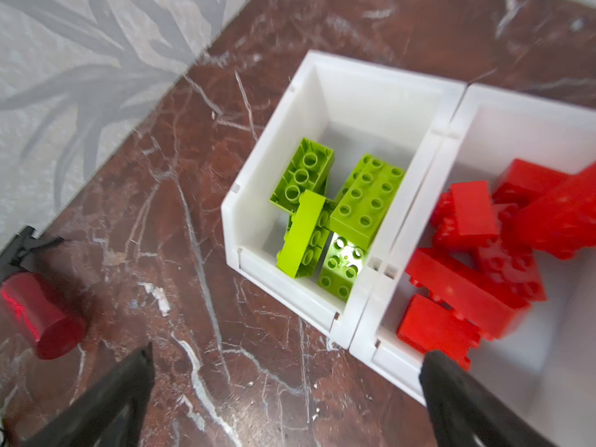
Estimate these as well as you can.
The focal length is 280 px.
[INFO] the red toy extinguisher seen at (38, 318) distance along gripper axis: 15.1 centimetres
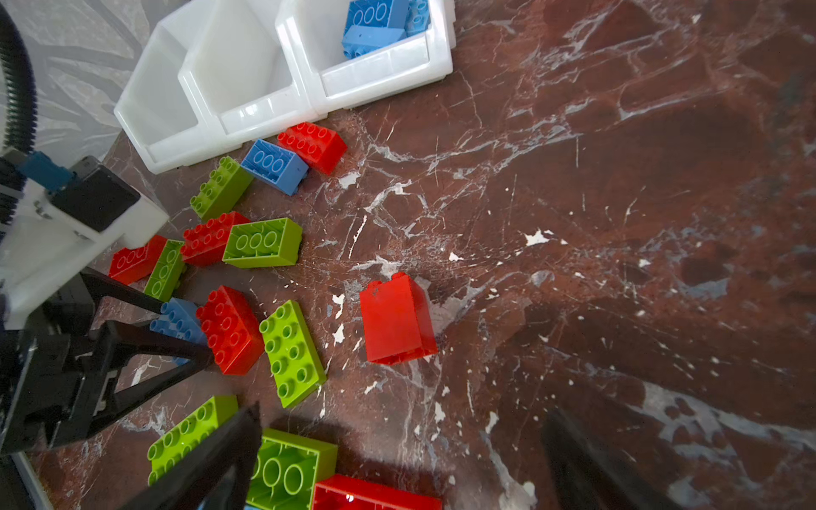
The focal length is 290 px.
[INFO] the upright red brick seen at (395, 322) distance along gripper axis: 6.3 centimetres
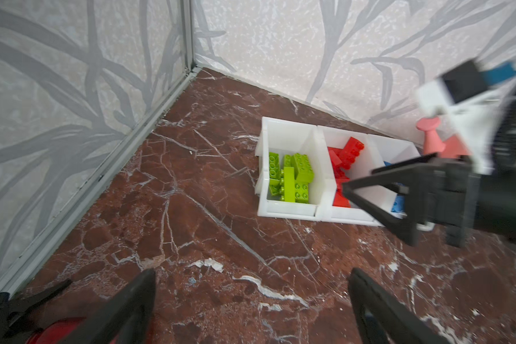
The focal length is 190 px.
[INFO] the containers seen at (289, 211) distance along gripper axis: 21.5 centimetres
